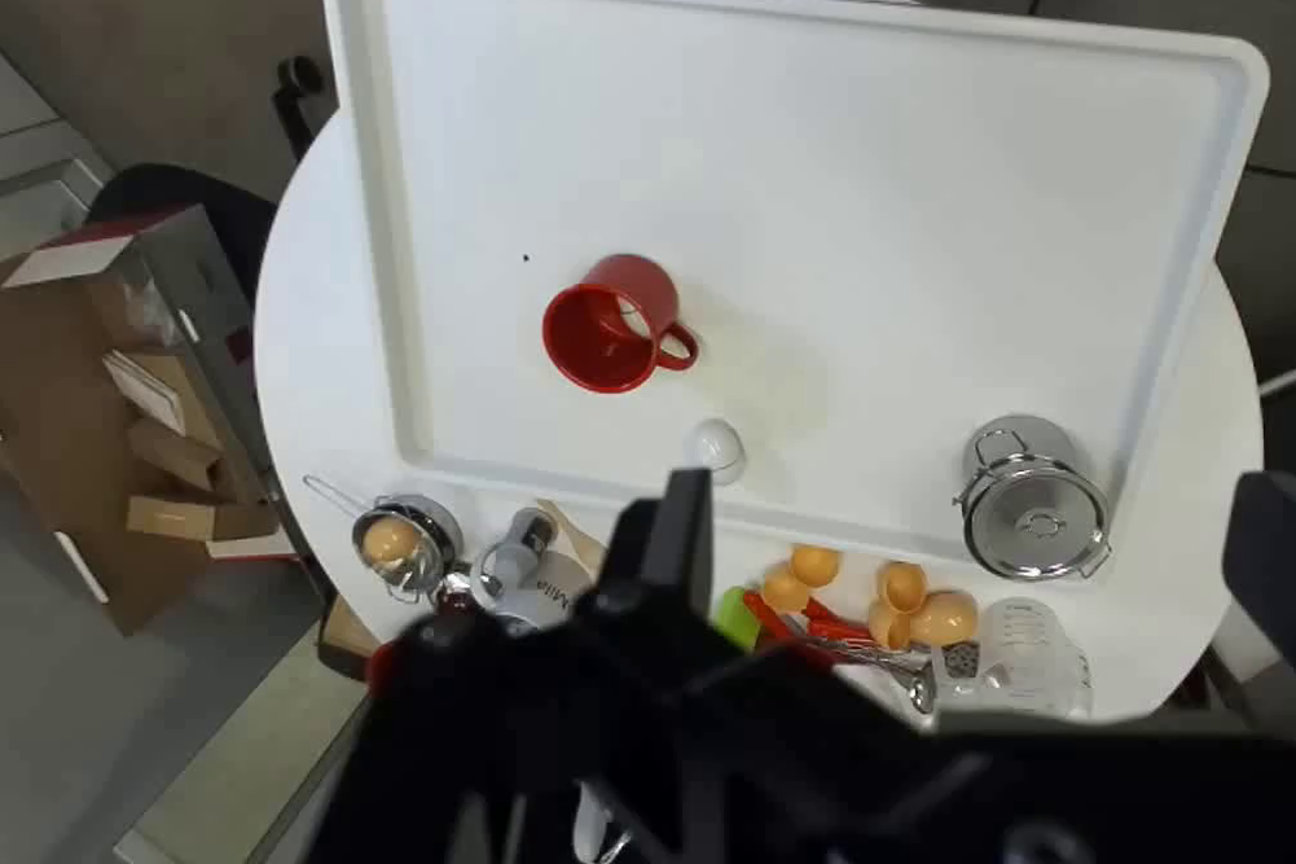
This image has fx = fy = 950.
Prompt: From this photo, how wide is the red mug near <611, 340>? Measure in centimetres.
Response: 11cm

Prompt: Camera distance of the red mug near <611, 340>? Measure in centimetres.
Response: 77cm

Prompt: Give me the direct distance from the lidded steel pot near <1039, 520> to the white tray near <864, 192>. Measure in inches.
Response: 11in

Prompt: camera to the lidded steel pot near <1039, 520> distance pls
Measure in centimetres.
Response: 69cm

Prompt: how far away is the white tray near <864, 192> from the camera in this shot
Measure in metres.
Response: 0.69m

